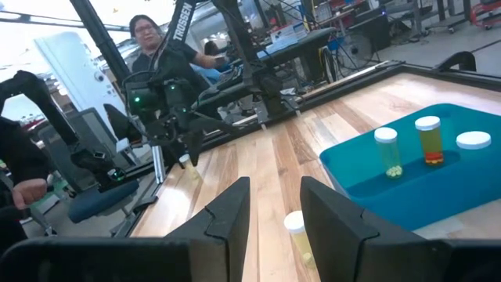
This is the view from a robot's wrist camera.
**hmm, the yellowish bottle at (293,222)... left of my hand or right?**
Right.

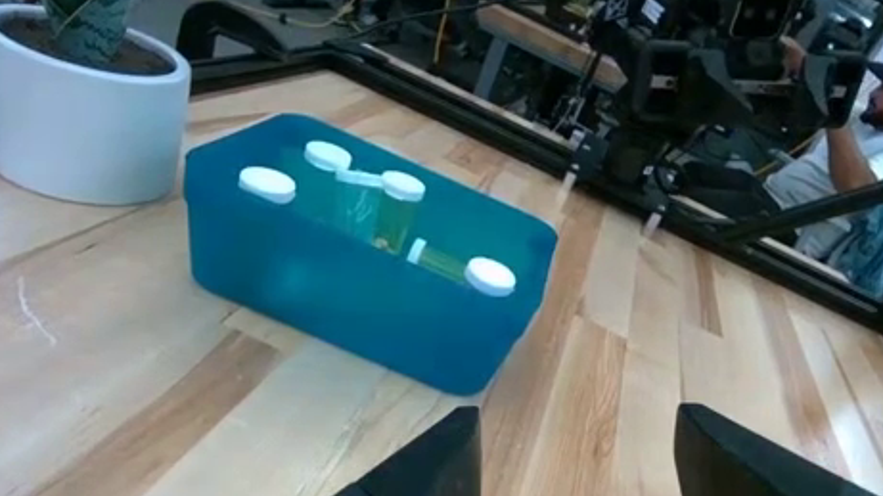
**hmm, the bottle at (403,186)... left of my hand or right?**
Left.

